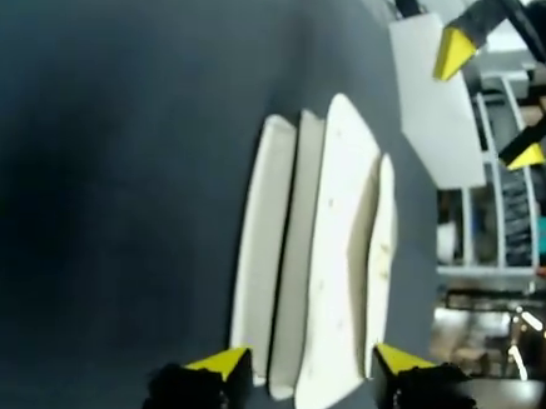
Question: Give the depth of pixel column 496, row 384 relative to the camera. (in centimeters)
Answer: It's 203.0cm away.

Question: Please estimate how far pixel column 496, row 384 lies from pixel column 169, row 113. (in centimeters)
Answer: Close to 438.9cm.

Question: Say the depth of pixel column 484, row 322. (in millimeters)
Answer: That's 2584mm.

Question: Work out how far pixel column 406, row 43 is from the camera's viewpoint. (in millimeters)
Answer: The camera is 489mm from pixel column 406, row 43.

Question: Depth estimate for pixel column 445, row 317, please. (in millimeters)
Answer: 3048mm from the camera.

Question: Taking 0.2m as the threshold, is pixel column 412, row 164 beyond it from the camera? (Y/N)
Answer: Y

